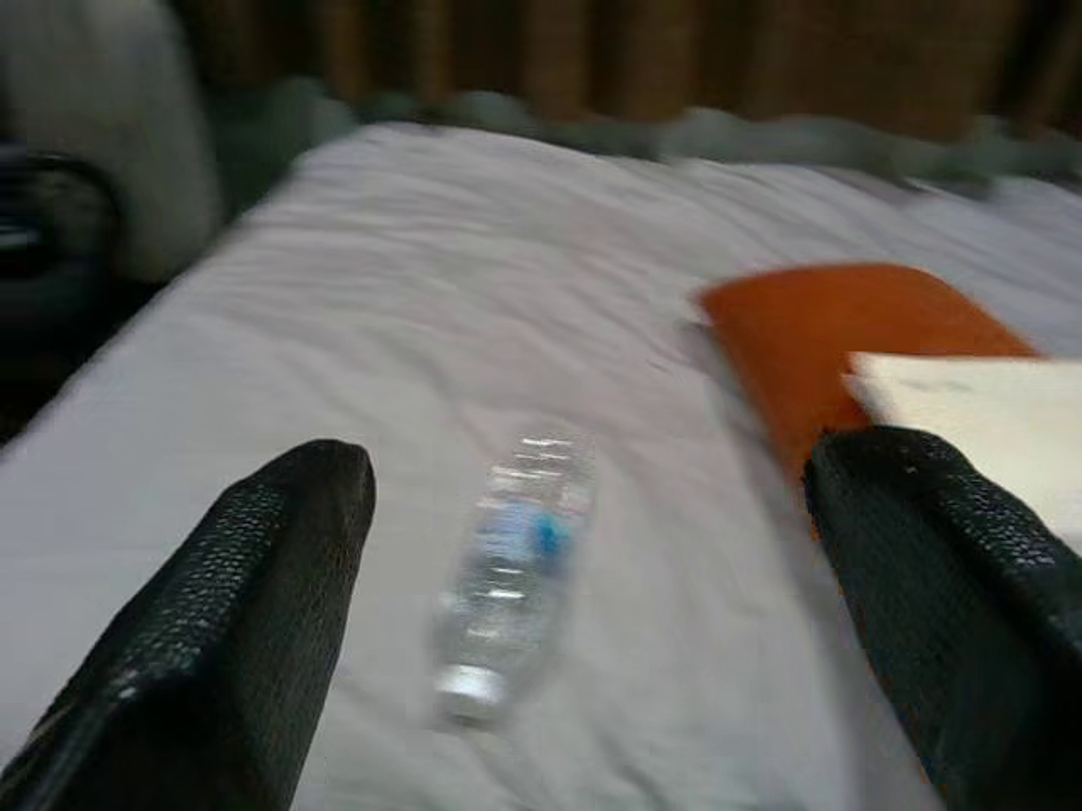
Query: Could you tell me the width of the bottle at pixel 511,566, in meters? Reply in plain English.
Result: The physical width of the bottle at pixel 511,566 comes out to 0.065 meters.
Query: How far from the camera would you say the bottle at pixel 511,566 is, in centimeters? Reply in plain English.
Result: The bottle at pixel 511,566 lies at roughly 42.7 centimeters from the camera.
